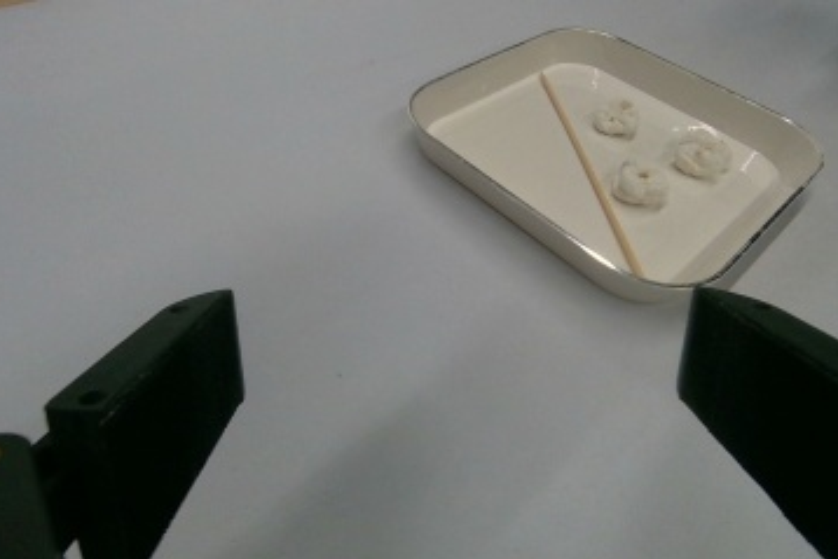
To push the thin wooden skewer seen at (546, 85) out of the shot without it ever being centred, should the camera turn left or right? Left
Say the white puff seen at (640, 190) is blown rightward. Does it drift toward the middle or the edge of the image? The edge
